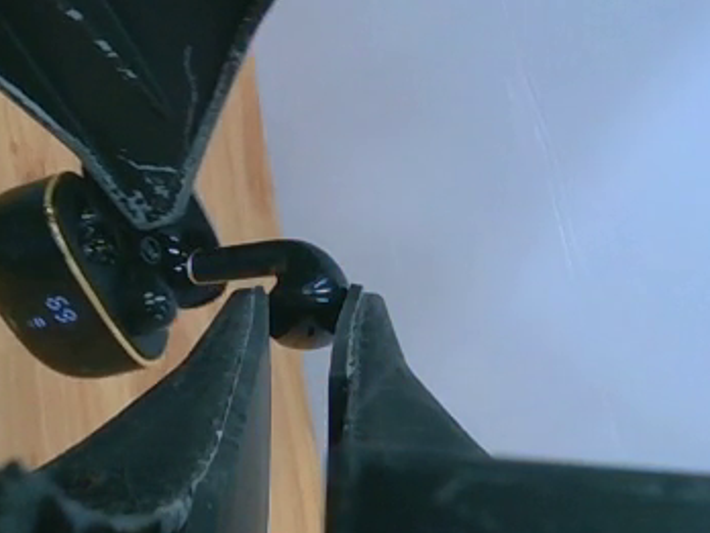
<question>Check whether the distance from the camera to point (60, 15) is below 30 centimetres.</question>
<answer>yes</answer>
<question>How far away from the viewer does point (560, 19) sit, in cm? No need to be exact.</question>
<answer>I'd estimate 61 centimetres.</answer>
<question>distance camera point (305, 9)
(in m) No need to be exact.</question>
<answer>About 0.73 metres.</answer>
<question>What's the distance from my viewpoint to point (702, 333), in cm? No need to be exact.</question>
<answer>55 centimetres or so.</answer>
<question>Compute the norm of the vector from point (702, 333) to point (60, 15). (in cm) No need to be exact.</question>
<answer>The distance is about 48 centimetres.</answer>
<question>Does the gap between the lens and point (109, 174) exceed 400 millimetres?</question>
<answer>no</answer>
